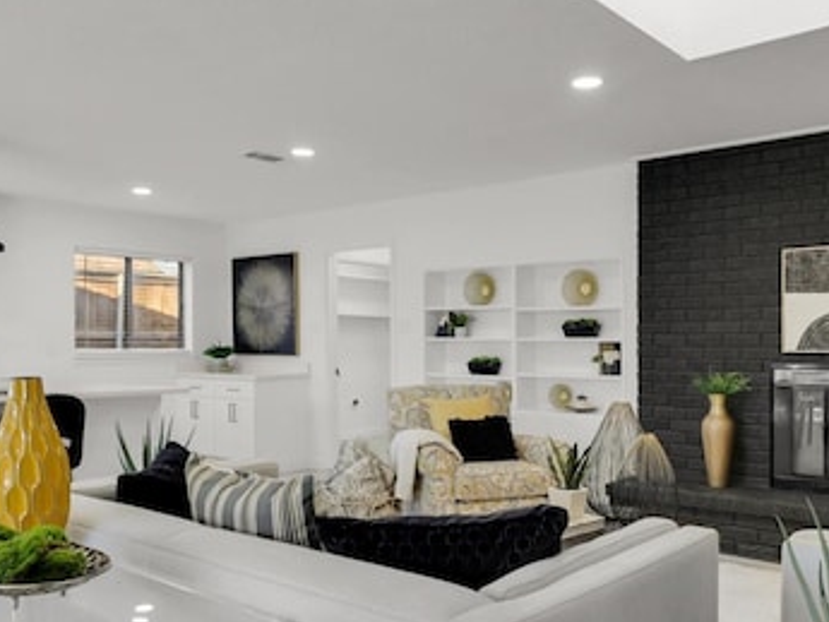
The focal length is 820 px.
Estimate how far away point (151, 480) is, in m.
2.15
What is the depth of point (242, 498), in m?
1.83
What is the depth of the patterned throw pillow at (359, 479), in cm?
202.1
